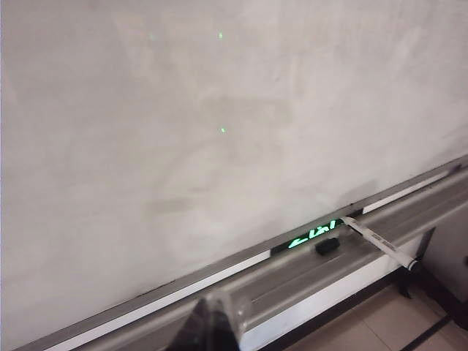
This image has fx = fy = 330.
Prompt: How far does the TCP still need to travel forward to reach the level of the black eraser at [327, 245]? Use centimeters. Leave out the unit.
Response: 30.3

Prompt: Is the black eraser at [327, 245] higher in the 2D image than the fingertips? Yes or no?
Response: yes

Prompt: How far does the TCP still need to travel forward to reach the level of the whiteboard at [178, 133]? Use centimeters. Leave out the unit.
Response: 20.3

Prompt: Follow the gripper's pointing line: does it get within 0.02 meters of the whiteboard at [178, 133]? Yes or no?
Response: no

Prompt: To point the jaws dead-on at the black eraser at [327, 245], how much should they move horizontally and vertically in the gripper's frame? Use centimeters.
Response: right by 13.0, then down by 23.6

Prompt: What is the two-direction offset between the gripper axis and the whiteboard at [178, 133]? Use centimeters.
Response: left by 4.6, then down by 2.7

